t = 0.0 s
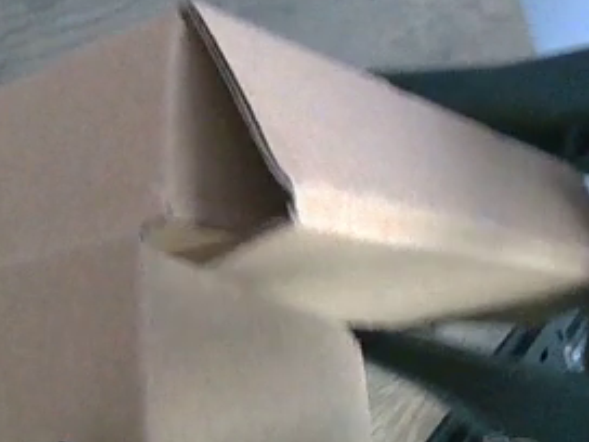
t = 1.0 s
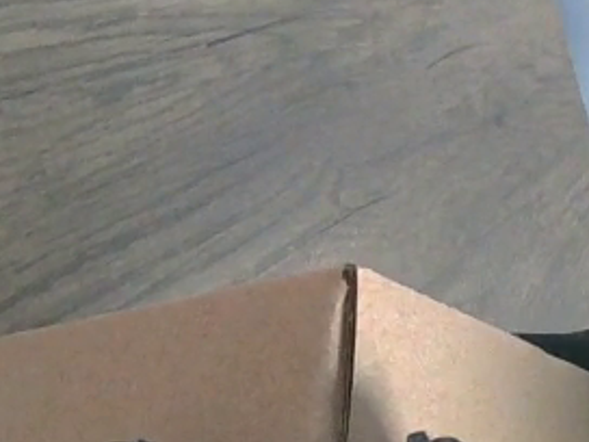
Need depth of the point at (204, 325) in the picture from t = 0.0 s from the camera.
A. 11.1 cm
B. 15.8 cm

A. 11.1 cm

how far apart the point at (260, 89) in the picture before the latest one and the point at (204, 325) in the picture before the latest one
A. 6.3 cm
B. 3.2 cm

B. 3.2 cm

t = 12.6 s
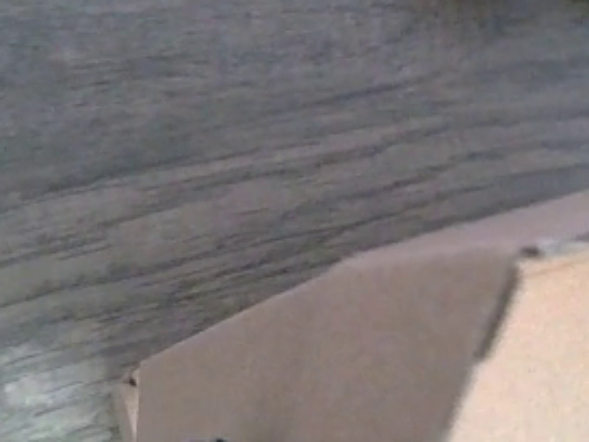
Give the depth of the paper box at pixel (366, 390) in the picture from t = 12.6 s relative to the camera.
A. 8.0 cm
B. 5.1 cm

A. 8.0 cm

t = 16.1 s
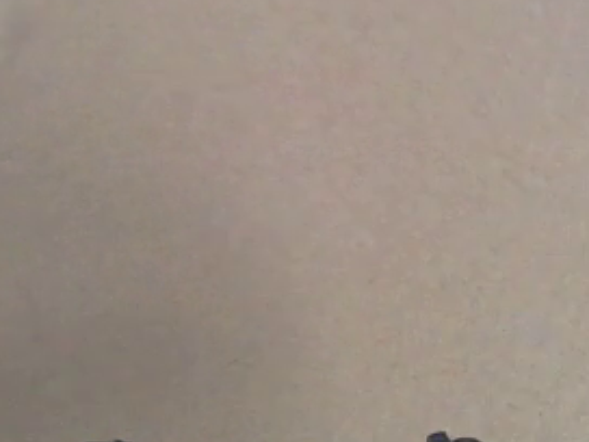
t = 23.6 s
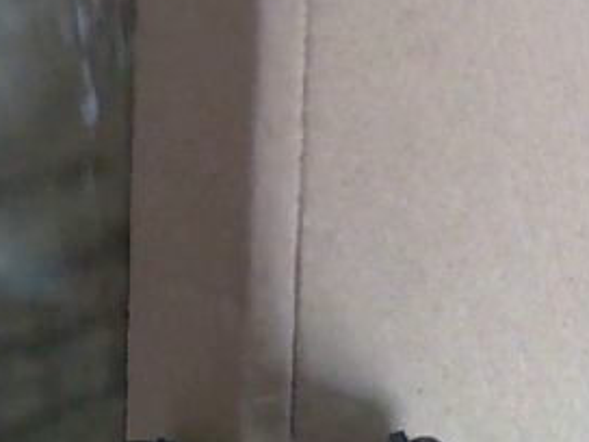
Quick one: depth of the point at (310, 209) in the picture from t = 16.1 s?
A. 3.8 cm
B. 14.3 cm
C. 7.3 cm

B. 14.3 cm

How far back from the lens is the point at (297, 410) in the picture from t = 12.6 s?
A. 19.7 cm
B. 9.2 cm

B. 9.2 cm

